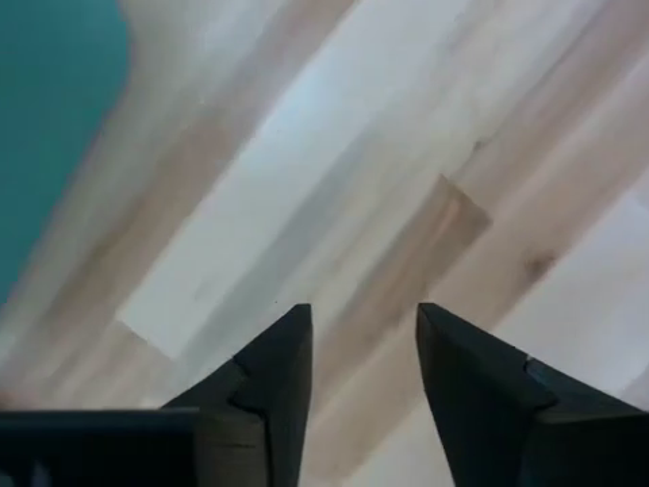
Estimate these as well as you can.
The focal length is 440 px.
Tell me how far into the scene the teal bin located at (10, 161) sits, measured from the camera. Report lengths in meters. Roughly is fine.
0.16 m

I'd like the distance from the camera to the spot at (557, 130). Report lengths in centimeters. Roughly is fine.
23 cm

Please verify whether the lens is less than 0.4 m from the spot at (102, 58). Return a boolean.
true

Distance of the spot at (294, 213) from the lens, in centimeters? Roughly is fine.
24 cm

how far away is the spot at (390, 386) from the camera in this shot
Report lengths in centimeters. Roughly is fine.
26 cm

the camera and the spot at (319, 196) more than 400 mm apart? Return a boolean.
false

